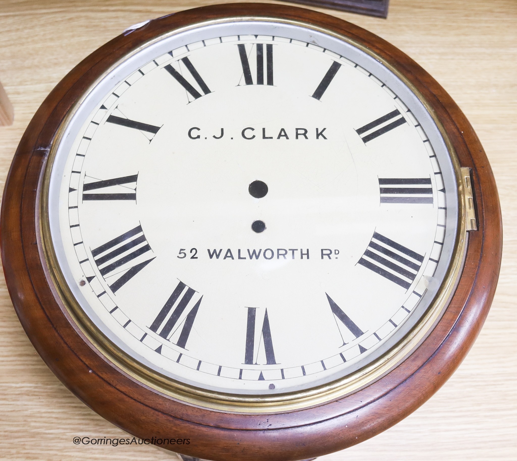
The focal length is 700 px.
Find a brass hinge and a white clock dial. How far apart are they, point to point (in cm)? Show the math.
Brass hinge: pixel (469, 199), depth ≈ 53.7 cm
White clock dial: pixel (253, 207), depth ≈ 55.0 cm
Difference across the image ≈ 16.4 cm
Depth difference = 55.0 - 53.7 = 1.3 cm
Total distance = sqrt(difference across the image^2 + depth difference^2) = sqrt(16.4^2 + 1.3^2) = 16.5 cm
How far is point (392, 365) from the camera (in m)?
0.498
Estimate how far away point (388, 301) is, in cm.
52.1
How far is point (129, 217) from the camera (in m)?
0.538
